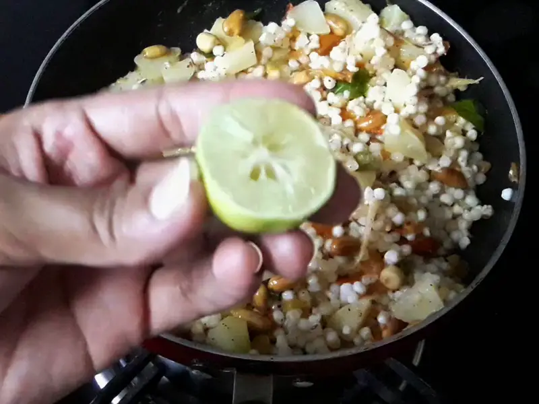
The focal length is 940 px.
Between the halved lime and the curry leaf at (x=355, y=85), the one closer to the camera is the halved lime.
The roasted peanut at (x=252, y=319) is at a depth of 34 centimetres.
A gripper closing on the halved lime needs an opening of about 4 centimetres.
